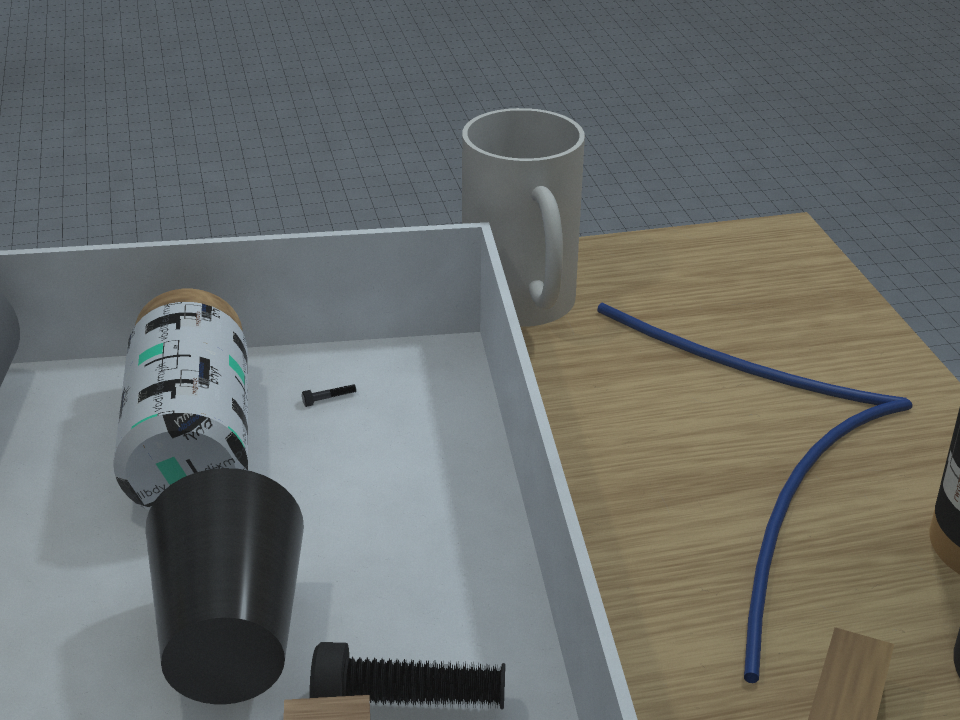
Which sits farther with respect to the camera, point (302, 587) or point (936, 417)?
point (936, 417)

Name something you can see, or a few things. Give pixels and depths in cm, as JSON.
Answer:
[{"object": "bolt", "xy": [325, 394], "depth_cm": 78.9}, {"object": "mug", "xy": [528, 203], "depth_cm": 81.6}]

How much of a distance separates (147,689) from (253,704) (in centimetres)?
4.8

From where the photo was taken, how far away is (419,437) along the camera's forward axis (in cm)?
76.6

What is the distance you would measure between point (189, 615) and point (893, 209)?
1979mm

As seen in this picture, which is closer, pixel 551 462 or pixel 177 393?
pixel 551 462

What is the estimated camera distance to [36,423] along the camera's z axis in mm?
773

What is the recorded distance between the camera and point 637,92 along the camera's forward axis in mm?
2731

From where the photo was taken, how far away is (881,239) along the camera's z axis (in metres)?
2.26

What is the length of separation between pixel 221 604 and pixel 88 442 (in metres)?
0.22

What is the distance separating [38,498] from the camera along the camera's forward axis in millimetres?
720

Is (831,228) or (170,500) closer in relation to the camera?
(170,500)

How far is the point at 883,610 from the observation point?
0.66 metres

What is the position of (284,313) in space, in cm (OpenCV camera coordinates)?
(-11.4, -2.7, 82.7)

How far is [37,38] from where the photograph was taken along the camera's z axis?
9.610 feet

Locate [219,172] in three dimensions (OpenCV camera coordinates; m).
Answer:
(-0.449, -0.323, 2.431)

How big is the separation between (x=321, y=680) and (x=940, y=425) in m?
0.39

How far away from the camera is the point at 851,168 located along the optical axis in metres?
2.47
